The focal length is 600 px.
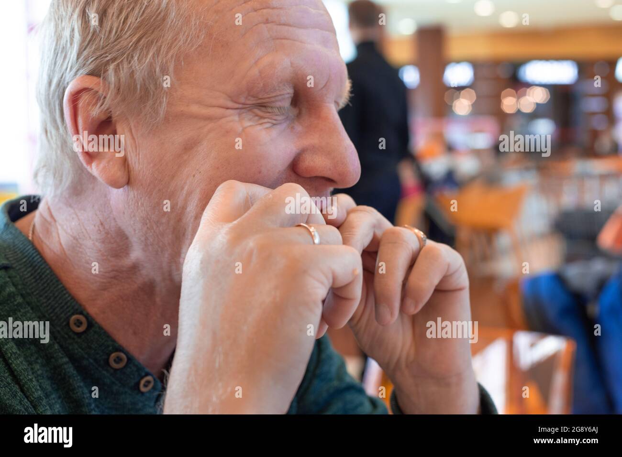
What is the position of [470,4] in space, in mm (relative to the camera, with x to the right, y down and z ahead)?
(2623, -3685, 9914)

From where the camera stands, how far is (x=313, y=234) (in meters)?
0.60

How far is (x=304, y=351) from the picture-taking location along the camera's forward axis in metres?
0.57

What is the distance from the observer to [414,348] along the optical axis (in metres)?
0.93

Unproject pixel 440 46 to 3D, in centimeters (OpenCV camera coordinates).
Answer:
(243, -342, 1134)

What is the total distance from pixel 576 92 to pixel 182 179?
1530cm

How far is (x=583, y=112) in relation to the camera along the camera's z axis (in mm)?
13977

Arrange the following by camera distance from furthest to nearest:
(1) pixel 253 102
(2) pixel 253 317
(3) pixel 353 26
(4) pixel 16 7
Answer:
(3) pixel 353 26 > (4) pixel 16 7 > (1) pixel 253 102 > (2) pixel 253 317

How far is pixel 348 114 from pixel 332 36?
319 mm

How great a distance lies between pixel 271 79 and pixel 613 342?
1.70 meters

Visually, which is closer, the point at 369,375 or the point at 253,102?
the point at 253,102

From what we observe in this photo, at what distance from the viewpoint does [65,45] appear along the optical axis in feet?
2.53

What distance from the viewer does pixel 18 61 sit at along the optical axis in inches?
60.6

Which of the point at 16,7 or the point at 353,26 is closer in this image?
the point at 16,7

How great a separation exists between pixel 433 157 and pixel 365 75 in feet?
19.7

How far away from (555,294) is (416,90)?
977 centimetres

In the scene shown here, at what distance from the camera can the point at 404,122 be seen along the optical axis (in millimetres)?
2410

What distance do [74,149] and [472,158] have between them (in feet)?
29.4

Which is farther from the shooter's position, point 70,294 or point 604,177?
point 604,177

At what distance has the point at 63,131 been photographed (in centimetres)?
81

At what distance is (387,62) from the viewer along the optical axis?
221 centimetres

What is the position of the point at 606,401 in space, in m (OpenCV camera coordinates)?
(1.00, 0.58, 2.04)

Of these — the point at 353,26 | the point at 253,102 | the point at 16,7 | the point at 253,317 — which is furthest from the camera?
the point at 353,26
